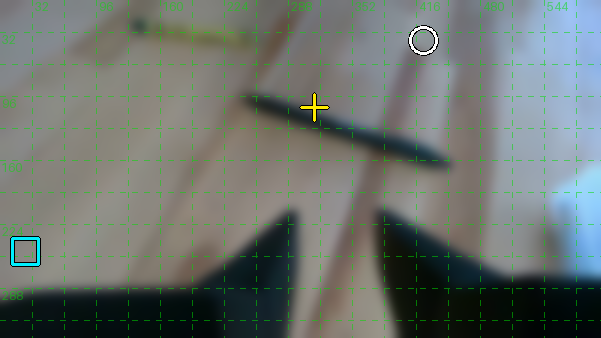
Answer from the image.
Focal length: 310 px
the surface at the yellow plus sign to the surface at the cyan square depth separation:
0.060 meters.
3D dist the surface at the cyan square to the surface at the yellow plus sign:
0.182 meters.
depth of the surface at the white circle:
0.257 meters.
